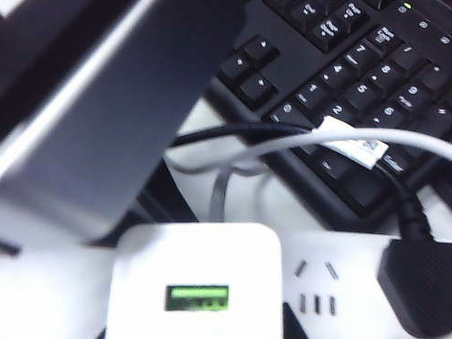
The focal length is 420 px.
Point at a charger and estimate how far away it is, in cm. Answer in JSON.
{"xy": [193, 299], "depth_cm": 7.7}
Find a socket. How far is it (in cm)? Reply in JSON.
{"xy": [360, 321], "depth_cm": 17.5}
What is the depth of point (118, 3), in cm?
6.1
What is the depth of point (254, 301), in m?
0.076
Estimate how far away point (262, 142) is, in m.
0.235
